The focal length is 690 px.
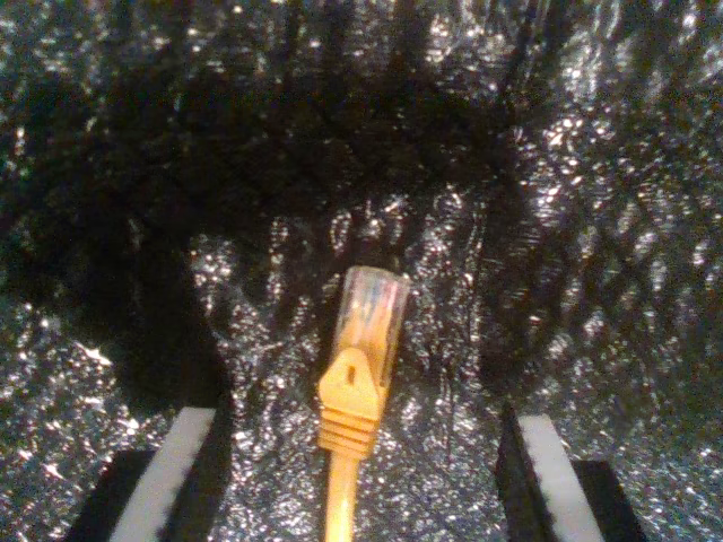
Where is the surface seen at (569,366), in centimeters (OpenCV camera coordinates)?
(4.4, 2.1, 15.1)

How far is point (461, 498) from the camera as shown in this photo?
0.541 ft

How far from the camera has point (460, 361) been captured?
146 mm

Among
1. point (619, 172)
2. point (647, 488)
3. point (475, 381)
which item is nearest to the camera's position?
point (619, 172)

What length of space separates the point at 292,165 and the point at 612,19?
0.058 m

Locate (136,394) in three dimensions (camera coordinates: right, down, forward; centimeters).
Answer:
(-4.5, 2.4, 13.4)

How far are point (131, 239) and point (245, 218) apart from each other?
0.064 feet

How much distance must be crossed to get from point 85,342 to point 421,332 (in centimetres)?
6.4

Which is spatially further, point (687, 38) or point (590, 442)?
point (590, 442)

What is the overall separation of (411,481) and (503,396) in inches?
1.17

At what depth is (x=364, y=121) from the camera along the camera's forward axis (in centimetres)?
11.6

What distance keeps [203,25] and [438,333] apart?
7.4 cm

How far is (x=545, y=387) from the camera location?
6.02 inches

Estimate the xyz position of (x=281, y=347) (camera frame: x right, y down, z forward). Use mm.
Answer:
(-17, 16, 136)

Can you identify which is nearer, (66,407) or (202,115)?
(202,115)

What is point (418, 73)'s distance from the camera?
113 mm

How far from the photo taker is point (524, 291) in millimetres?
139

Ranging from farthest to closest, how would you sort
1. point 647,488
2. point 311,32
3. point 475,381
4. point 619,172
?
point 647,488
point 475,381
point 619,172
point 311,32

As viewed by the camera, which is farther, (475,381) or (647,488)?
(647,488)

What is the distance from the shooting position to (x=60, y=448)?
0.446 feet

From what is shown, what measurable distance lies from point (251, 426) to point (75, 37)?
0.081 meters

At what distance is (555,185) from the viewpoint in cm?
12.8

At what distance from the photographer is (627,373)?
0.508 ft
